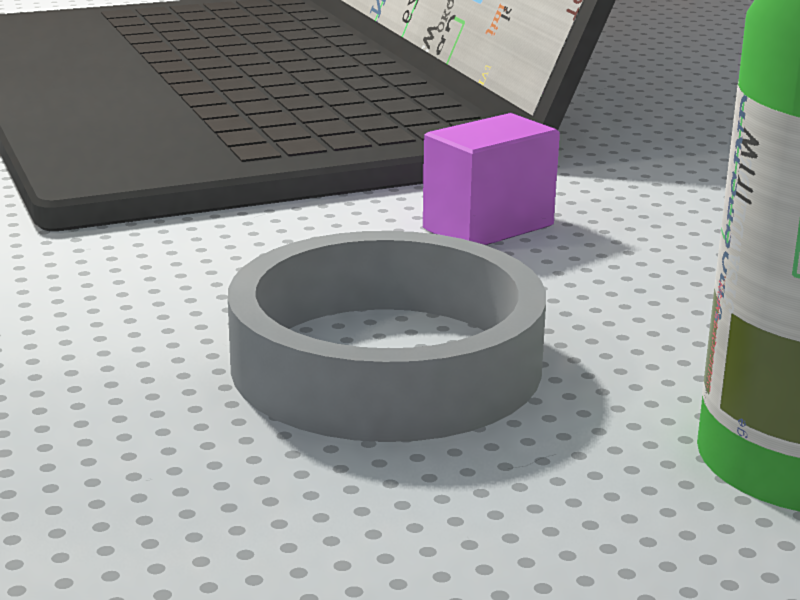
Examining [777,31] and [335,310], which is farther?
[335,310]

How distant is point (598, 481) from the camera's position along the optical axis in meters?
0.361

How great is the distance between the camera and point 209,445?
1.231ft

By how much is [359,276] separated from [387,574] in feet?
0.470

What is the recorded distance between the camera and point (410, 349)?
0.375 metres

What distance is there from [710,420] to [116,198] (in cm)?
24.5

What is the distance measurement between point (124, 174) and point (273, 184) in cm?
5.6

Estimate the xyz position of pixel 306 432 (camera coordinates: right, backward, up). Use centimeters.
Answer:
(-2.5, -38.2, -3.6)

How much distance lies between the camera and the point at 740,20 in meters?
0.823

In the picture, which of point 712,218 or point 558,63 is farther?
point 558,63

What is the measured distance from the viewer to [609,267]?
0.488 meters

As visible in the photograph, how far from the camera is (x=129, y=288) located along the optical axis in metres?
0.467

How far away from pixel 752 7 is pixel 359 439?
5.85 inches

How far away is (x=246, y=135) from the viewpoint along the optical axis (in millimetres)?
574

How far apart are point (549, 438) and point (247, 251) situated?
0.158 metres

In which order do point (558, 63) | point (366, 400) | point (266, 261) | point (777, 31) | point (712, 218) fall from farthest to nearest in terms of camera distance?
1. point (558, 63)
2. point (712, 218)
3. point (266, 261)
4. point (366, 400)
5. point (777, 31)

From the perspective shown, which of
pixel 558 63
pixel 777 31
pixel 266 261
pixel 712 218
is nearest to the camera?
pixel 777 31

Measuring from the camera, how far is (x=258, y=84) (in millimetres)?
644

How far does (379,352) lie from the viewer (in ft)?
1.223

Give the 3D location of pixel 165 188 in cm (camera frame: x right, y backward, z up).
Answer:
(-8.6, -52.0, 4.1)

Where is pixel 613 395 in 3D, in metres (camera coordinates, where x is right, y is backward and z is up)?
(0.061, -0.403, -0.027)

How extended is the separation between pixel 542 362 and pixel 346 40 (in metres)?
0.347
